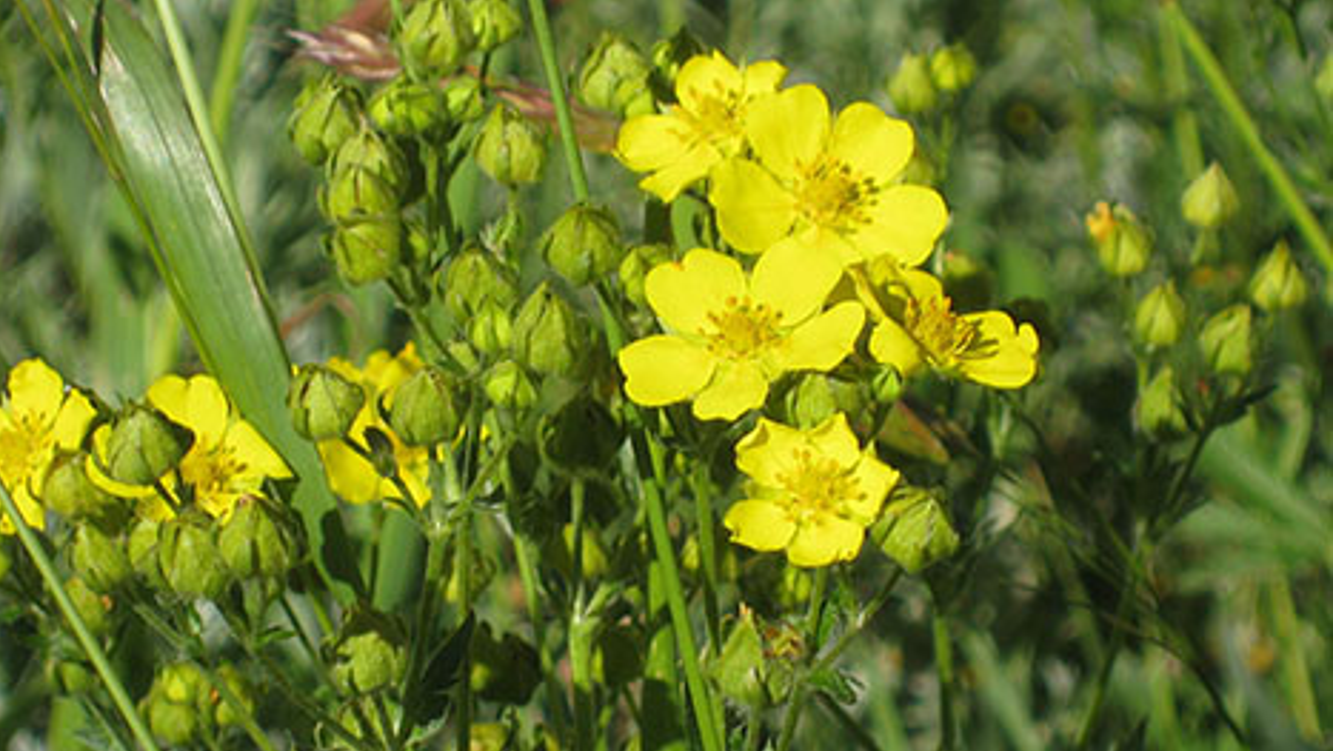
Along the camera's viewing axis, the yellow flower cluster located at column 797, row 289 is 8.3 inches out.
From where the picture was taken, the flower center located at column 817, row 486 is about 8.3 inches away.
The depth of the spot at pixel column 543, row 358 is 8.3 inches.
The camera is separated from the yellow flower located at column 737, row 329 by 8.2 inches.
The camera is separated from the green seed pod located at column 549, row 335 by 8.3 inches.
The estimated depth of the spot at pixel column 421, row 409 from the camera is 8.2 inches.
